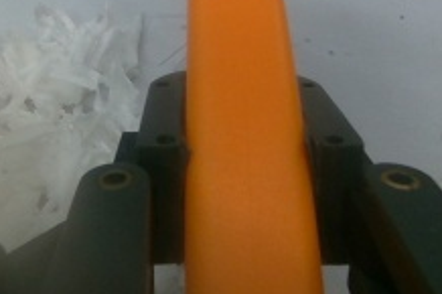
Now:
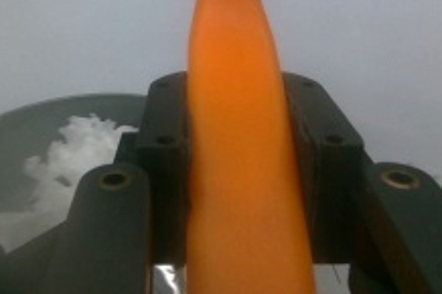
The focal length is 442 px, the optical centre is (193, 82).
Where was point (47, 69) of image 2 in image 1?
out of view
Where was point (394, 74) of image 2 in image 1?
out of view
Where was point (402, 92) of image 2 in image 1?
out of view
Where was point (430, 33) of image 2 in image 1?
out of view
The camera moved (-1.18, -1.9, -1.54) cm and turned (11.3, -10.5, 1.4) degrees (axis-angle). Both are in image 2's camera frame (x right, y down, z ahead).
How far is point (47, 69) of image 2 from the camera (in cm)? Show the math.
Match in image 1: out of view, so can't triangulate
Depth by eye: about 27.1 cm
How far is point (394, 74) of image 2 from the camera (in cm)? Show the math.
Match in image 1: out of view, so can't triangulate
Depth by eye: about 21.5 cm
